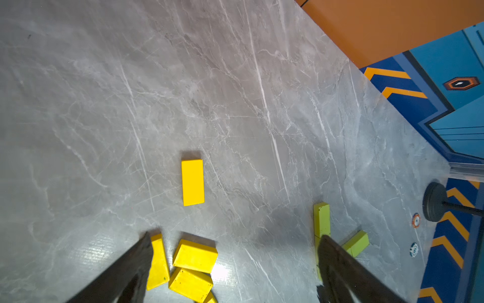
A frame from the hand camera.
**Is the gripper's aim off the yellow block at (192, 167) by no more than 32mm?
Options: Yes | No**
No

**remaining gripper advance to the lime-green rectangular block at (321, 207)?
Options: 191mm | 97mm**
191mm

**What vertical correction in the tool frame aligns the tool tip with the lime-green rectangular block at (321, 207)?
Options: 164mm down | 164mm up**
164mm down

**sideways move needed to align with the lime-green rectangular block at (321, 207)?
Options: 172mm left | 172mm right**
172mm right

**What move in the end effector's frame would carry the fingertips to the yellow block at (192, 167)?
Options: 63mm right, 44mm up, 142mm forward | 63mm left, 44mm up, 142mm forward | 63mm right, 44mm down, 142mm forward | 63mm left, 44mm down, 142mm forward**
63mm left, 44mm down, 142mm forward

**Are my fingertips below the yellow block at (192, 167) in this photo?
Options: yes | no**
yes

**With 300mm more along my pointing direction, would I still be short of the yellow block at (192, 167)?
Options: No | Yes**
No

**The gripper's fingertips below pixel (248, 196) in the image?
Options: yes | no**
yes

